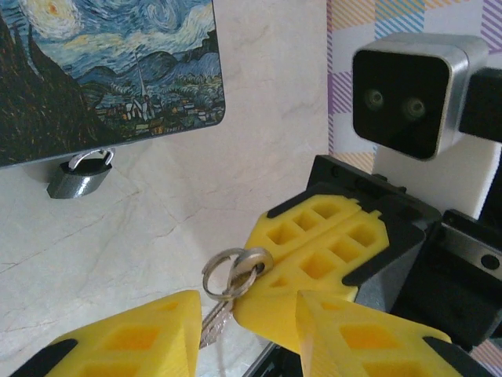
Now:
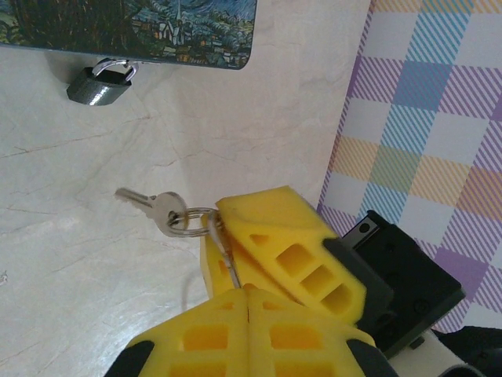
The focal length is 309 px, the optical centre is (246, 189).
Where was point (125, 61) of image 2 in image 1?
[99, 149]
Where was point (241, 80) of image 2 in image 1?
[222, 129]
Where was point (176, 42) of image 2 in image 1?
[147, 117]
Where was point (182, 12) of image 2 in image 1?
[146, 87]
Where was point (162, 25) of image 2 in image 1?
[129, 105]
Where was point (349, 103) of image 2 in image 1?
[333, 120]
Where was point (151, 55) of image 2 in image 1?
[124, 137]
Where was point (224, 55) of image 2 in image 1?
[199, 115]
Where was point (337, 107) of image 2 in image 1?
[322, 127]
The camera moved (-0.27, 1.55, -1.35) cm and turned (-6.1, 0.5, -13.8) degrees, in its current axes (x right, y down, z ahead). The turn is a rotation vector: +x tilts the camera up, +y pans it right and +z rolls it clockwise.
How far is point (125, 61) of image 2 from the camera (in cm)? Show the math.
In image 1: (99, 149)
Lens distortion: small
With the camera's turn undone = (99, 149) rotated by (6.1, -0.5, 13.8) degrees = (110, 79)
Shift in y = 79 - 61 = 18 px
Pixels from centre = 79 - 189 = -110 px
Depth = (focal length · move down - pixels from centre · move ahead) / shift = (309 · 1.55 - (-110) · (-1.35)) / 18 = (478.95 - 148.5) / 18 = 330.45 / 18 = 18.4 cm
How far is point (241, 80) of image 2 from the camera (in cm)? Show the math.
In image 1: (222, 129)
Lens distortion: small
With the camera's turn undone = (222, 129) rotated by (6.1, -0.5, 13.8) degrees = (238, 90)
Shift in y = 90 - 80 = 10 px
Pixels from centre = 90 - 189 = -99 px
Depth = (focal length · move down - pixels from centre · move ahead) / shift = (309 · 1.55 - (-99) · (-1.35)) / 10 = (478.95 - 133.65) / 10 = 345.3 / 10 = 34.5 cm
